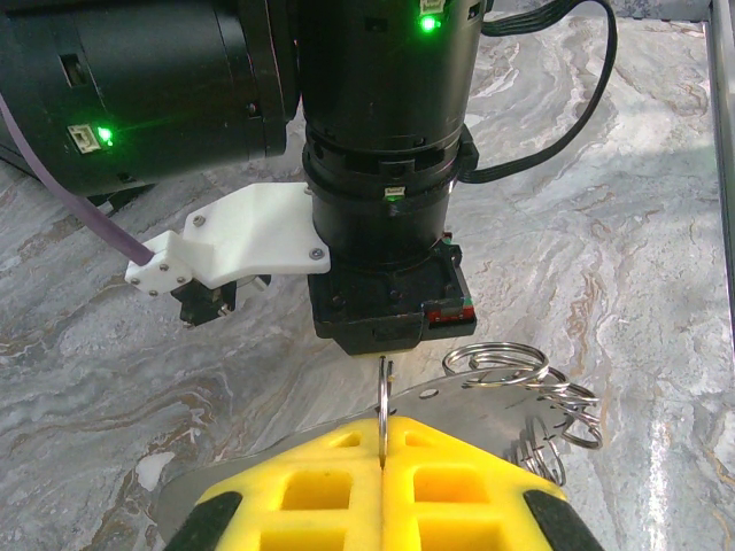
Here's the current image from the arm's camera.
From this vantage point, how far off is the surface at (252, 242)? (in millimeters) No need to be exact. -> 185 mm.
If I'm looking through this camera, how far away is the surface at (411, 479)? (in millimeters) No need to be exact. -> 69 mm.
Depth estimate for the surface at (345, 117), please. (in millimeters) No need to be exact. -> 135 mm.
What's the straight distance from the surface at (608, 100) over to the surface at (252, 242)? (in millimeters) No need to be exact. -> 378 mm.
